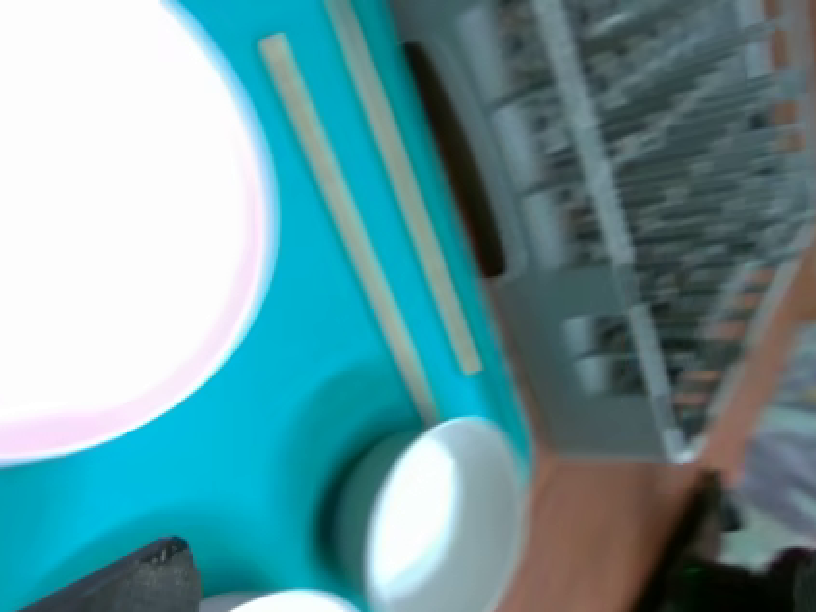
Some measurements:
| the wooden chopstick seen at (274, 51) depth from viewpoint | 30.2cm |
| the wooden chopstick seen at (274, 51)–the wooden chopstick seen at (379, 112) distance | 6.5cm |
